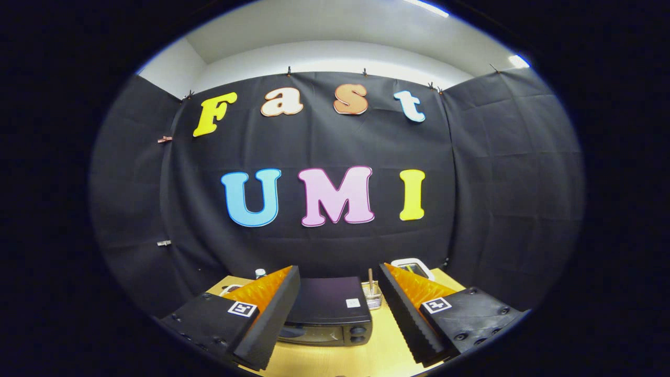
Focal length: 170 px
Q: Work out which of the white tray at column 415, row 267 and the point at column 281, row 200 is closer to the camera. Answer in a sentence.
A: The white tray at column 415, row 267 and the point at column 281, row 200 differ in depth, and the closer of them is the white tray at column 415, row 267.
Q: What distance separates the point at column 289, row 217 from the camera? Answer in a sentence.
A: The distance from the camera to the point at column 289, row 217 comes out to 848 mm.
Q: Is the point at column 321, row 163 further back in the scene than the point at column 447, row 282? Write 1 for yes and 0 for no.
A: 1
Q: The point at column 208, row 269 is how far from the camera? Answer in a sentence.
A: The point at column 208, row 269 has a depth from the camera of 725 mm.
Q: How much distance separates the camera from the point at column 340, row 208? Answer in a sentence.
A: From the lens, the point at column 340, row 208 is about 875 mm away.
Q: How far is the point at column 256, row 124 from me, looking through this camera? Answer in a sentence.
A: The distance from the camera to the point at column 256, row 124 comes out to 826 mm.
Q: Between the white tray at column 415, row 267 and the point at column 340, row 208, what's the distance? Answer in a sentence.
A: The direct distance between the white tray at column 415, row 267 and the point at column 340, row 208 works out to 497 mm.
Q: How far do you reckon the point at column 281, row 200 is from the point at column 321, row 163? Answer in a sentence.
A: The distance of the point at column 281, row 200 from the point at column 321, row 163 is about 303 mm.
